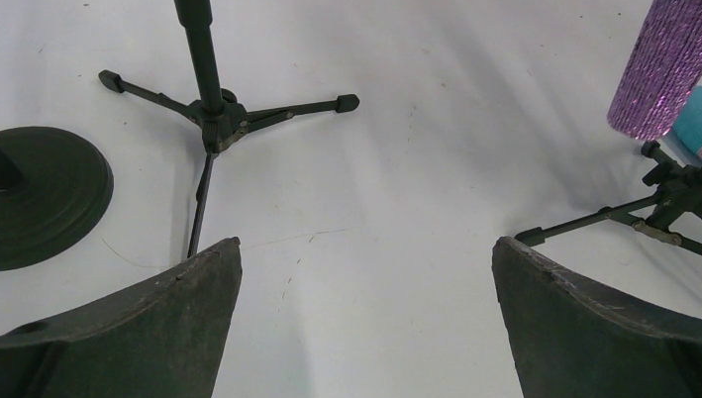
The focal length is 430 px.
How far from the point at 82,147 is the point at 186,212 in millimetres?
91

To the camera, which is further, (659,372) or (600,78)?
(600,78)

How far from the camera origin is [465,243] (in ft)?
1.051

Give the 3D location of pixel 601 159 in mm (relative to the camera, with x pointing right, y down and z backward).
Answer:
(235, -37, -385)

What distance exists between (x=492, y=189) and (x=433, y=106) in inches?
4.00

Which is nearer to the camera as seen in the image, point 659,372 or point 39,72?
point 659,372

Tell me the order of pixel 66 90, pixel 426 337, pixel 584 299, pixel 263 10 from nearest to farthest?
pixel 584 299
pixel 426 337
pixel 66 90
pixel 263 10

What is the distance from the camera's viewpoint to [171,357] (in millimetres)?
99

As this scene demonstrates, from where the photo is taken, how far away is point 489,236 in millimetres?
326

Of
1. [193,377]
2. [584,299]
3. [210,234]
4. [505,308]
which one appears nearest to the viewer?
[584,299]

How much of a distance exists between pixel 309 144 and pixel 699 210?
0.969 ft

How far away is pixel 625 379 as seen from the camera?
7.1 cm

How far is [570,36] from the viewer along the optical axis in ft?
1.622

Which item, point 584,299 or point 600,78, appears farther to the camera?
point 600,78

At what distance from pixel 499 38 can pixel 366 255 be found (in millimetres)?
321

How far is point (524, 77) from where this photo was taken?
439 millimetres

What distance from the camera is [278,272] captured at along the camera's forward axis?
0.292 m

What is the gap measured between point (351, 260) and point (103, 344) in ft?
0.763

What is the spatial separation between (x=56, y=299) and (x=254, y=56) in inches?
10.21

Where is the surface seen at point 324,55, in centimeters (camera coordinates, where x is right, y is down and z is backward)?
(-2.6, -14.2, -42.2)

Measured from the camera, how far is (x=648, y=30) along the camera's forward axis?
228 millimetres

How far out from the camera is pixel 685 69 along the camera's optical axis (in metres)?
0.224

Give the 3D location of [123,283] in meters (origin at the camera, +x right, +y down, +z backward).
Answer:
(-0.145, 0.054, -0.277)
